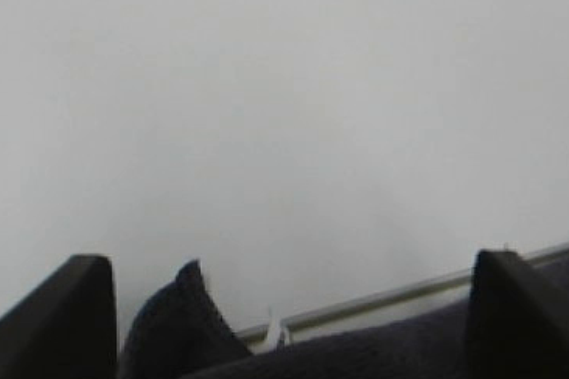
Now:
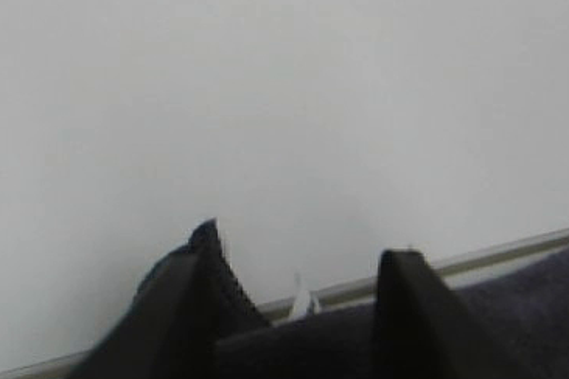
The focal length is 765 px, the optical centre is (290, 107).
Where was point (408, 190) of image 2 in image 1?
[371, 218]
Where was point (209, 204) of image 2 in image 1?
[196, 227]
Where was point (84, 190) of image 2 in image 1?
[82, 221]
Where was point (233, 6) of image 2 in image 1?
[215, 44]
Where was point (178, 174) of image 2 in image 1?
[165, 205]
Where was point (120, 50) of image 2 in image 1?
[112, 88]
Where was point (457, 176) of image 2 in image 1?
[415, 204]
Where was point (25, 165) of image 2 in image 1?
[28, 198]
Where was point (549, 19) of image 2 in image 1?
[502, 55]
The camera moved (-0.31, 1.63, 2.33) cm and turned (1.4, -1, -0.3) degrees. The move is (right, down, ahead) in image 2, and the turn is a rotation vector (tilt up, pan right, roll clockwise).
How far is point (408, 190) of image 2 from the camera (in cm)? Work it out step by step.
Same point in image 1: (371, 218)
Lens distortion: small
Without the rotation = (371, 218) rotated by (-1.4, 1, 0.3) degrees = (384, 238)
Disparity in y = 238 - 190 = 48 px
Pixels from centre = 238 - 107 = 131 px
Depth = (focal length * move down - pixels from centre * move ahead) / disparity = (765 * 1.63 - 131 * 2.33) / 48 = (1246.95 - 305.23) / 48 = 941.72 / 48 = 19.6 cm
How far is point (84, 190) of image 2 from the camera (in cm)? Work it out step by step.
Same point in image 1: (82, 221)
Lens distortion: small
Without the rotation = (82, 221) rotated by (-1.4, 1, 0.3) degrees = (95, 239)
Disparity in y = 239 - 190 = 49 px
Pixels from centre = 239 - 107 = 132 px
Depth = (focal length * move down - pixels from centre * move ahead) / disparity = (765 * 1.63 - 132 * 2.33) / 49 = (1246.95 - 307.56) / 49 = 939.39 / 49 = 19.2 cm
